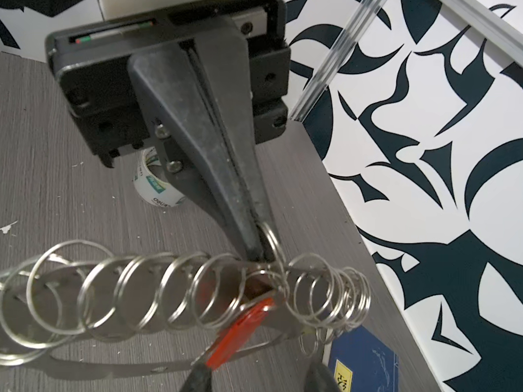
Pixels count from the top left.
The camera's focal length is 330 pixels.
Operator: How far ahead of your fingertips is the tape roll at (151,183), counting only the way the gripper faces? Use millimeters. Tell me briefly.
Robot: 363 millimetres more.
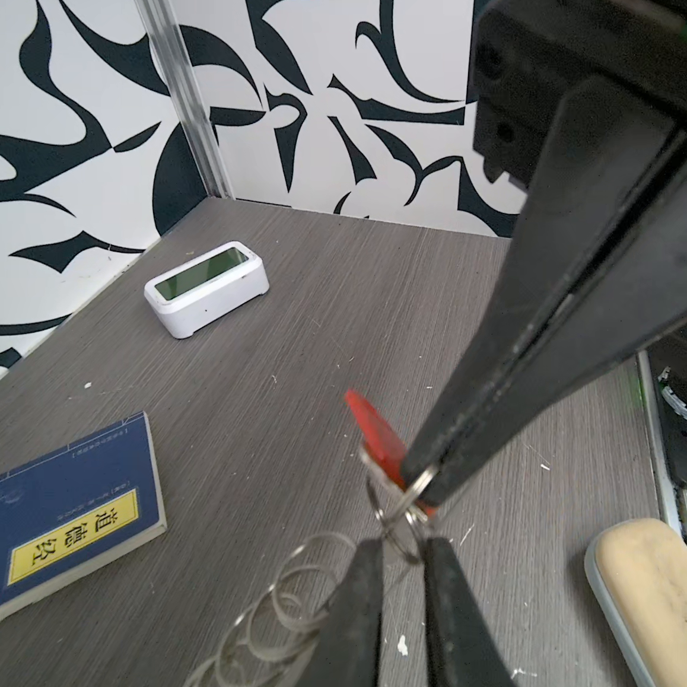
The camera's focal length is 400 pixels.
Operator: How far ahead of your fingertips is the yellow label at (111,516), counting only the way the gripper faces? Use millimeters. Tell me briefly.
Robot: 179 millimetres more.
